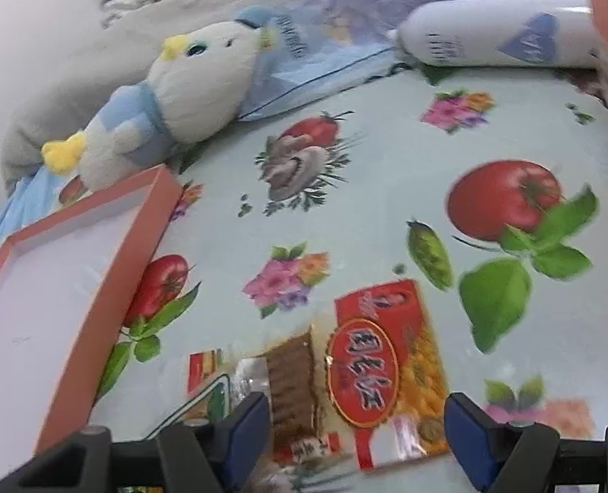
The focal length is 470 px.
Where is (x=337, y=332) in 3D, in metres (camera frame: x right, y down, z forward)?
(0.017, 0.044, 0.238)

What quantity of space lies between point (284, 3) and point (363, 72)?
0.177 metres

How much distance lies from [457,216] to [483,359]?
0.094 m

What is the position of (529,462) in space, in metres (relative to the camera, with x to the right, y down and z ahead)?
(0.039, 0.038, 0.069)

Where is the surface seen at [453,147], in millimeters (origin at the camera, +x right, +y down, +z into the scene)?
(99, -68, 301)

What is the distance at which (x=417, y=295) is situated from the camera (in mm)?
232

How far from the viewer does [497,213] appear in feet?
0.805

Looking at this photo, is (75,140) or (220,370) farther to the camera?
(75,140)

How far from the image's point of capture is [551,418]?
15.9cm

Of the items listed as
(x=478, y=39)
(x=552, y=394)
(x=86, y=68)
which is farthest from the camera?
(x=86, y=68)

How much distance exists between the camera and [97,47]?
697mm

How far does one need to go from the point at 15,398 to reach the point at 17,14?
152.8 cm

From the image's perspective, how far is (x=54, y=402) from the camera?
0.261 metres

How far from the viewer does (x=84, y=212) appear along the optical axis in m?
0.480

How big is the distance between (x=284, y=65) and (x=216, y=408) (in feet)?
1.068

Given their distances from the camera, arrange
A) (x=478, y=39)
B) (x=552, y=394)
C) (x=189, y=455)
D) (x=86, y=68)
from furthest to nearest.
1. (x=86, y=68)
2. (x=478, y=39)
3. (x=552, y=394)
4. (x=189, y=455)

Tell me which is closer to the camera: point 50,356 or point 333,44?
point 50,356

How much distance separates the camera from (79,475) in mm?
73

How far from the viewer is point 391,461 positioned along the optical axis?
179 mm

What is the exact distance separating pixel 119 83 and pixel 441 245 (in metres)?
0.562

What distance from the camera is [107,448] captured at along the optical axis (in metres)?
0.078

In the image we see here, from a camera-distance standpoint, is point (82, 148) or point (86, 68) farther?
point (86, 68)

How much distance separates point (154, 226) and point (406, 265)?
227 mm
